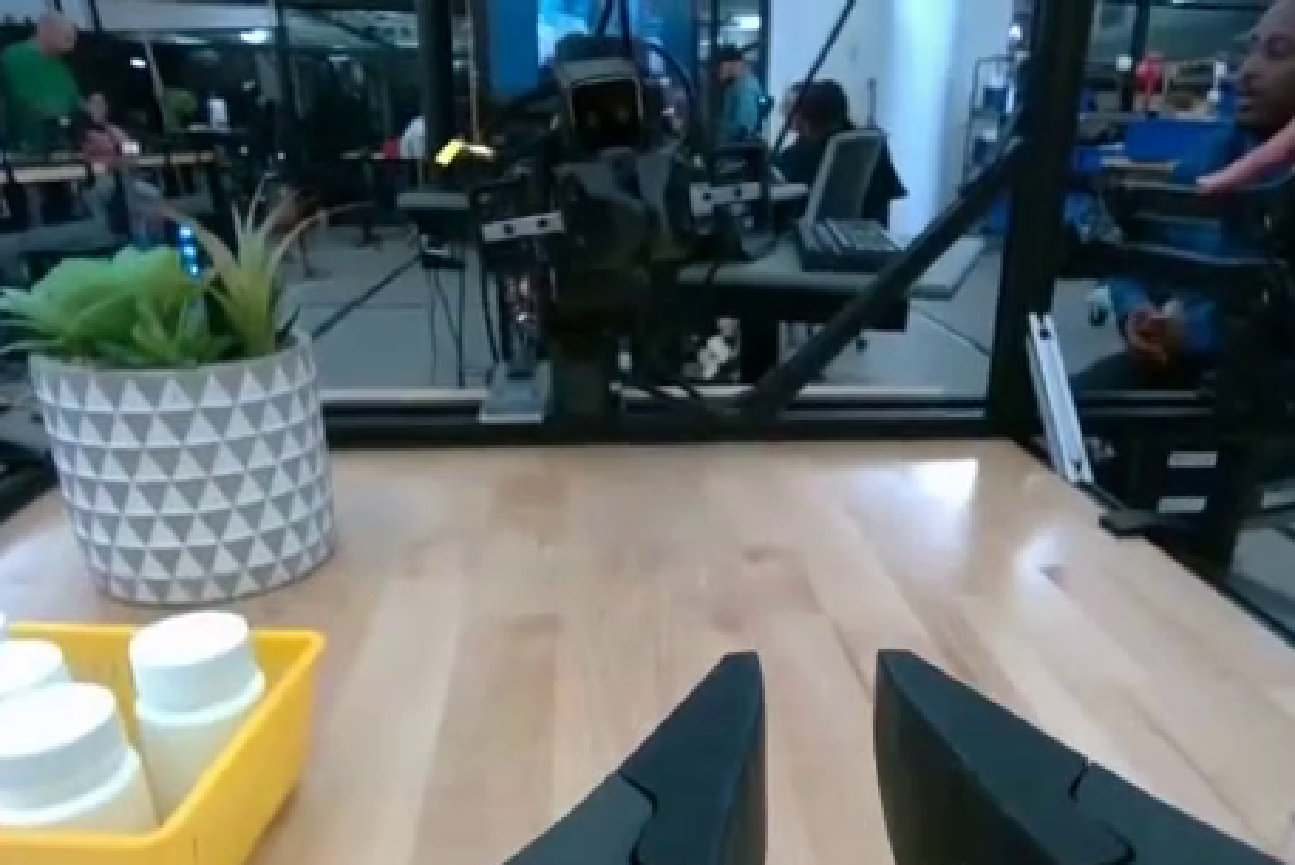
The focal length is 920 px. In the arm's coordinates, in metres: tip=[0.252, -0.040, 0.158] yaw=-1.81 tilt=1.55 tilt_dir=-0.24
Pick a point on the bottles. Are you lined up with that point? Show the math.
Bottles: pixel (21, 744)
Going straight down, the gripper lands: below the picture
Gap right in the picture ≈ -0.211 m
Gap up in the picture ≈ 0.123 m
Picture right, in the arm's axes = (cos(yaw), sin(yaw)) = (cos(-1.81), sin(-1.81)) = (-0.237, -0.972)
Picture up, in the arm's axes = (-sin(yaw), cos(yaw)) = (0.972, -0.237)
Move = gap right × picture right + gap up × picture up = -0.211 × (-0.237, -0.972) + 0.123 × (0.972, -0.237) = (0.170, 0.176) m
Goal = tip + move = (0.252, -0.040) + (0.170, 0.176) = (0.422, 0.136) m
Distance to move = √(0.170² + 0.176²) = 0.245 m
Lined up (within 0.02 m)? 0.245 ≥ 0.02, so no
